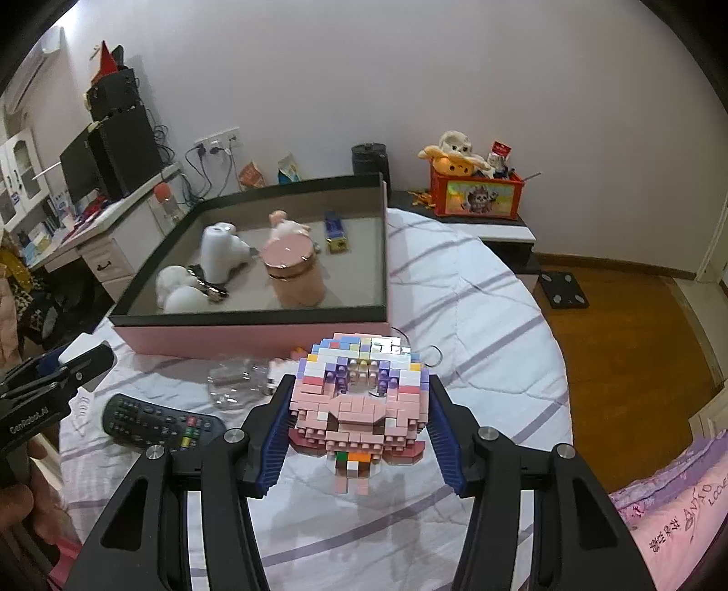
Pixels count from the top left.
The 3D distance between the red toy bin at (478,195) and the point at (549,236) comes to 64.9 cm.
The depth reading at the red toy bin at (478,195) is 84.5 cm.
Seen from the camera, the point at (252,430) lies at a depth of 7.8 cm.
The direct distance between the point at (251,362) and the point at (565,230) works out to 154.0 cm.
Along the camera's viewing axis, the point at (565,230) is 111.8 cm out.
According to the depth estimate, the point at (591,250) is 117.1 cm from the camera.
